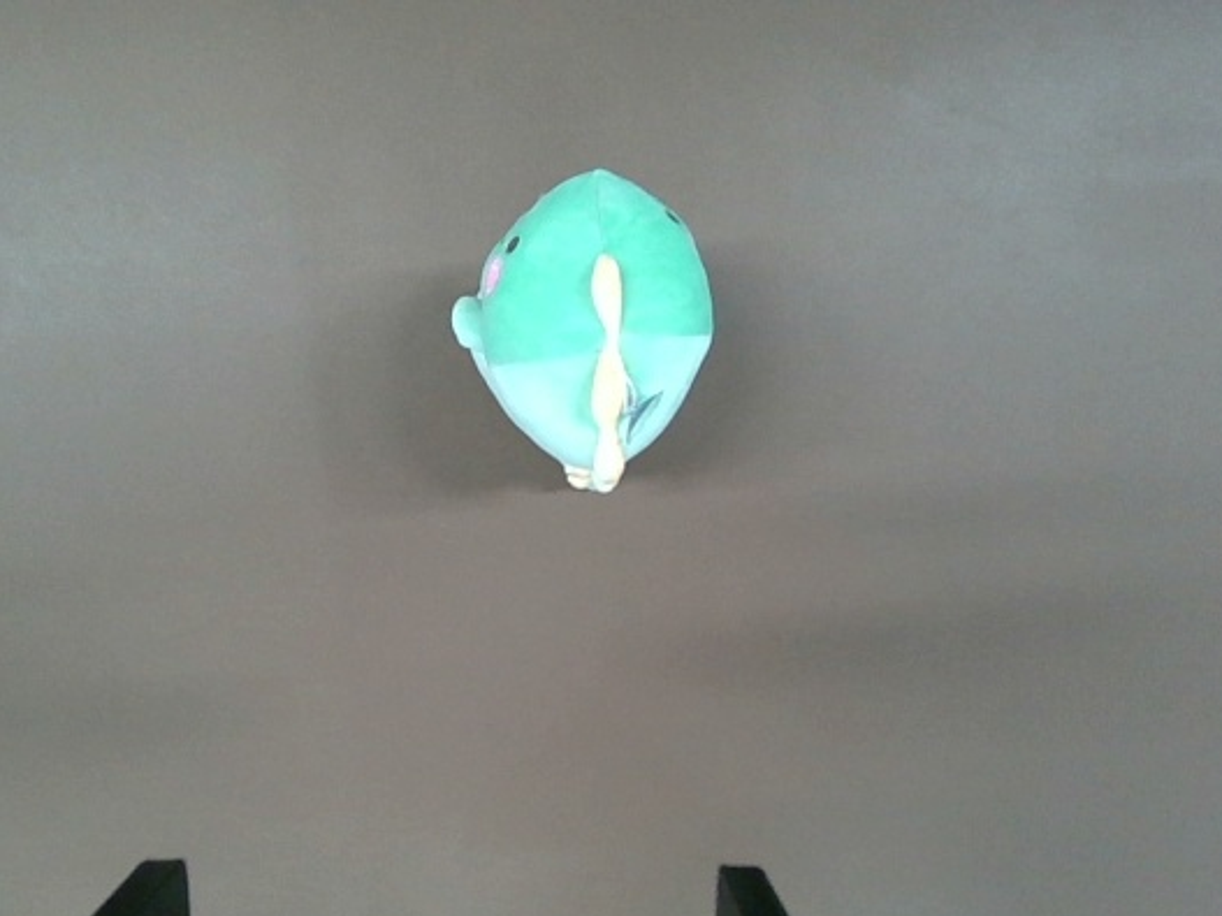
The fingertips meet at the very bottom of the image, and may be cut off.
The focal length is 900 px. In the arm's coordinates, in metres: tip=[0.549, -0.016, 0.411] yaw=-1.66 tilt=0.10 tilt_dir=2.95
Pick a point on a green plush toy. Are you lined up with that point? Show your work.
Green plush toy: pixel (585, 330)
Where the gripper would land: (503, 511)
Error right in the image ≈ 0.039 m
Error up in the image ≈ 0.105 m
Image right, in the arm's axes = (cos(yaw), sin(yaw)) = (cos(-1.66), sin(-1.66)) = (-0.089, -0.996)
Image up, in the arm's axes = (-sin(yaw), cos(yaw)) = (0.996, -0.089)
Move = error right × image right + error up × image up = 0.039 × (-0.089, -0.996) + 0.105 × (0.996, -0.089) = (0.101, -0.048) m
Goal = tip + move = (0.549, -0.016) + (0.101, -0.048) = (0.650, -0.064) m
Distance to move = √(0.101² + (-0.048)²) = 0.112 m
Lined up (within 0.02 m)? 0.112 ≥ 0.02, so no
